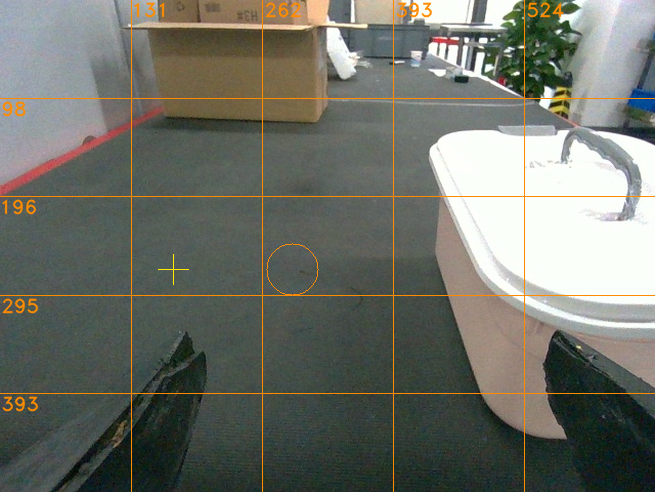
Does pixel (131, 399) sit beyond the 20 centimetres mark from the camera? No.
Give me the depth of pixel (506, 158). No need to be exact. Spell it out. Forty-one centimetres.
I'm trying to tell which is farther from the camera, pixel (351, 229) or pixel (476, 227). Pixel (351, 229).
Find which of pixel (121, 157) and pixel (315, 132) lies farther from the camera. Pixel (315, 132).
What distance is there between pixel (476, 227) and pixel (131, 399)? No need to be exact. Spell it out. Twenty-eight centimetres.
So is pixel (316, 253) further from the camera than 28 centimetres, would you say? Yes.
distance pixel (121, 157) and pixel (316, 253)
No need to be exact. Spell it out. Sixty centimetres.
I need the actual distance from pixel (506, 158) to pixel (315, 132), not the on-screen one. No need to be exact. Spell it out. Seventy-six centimetres.
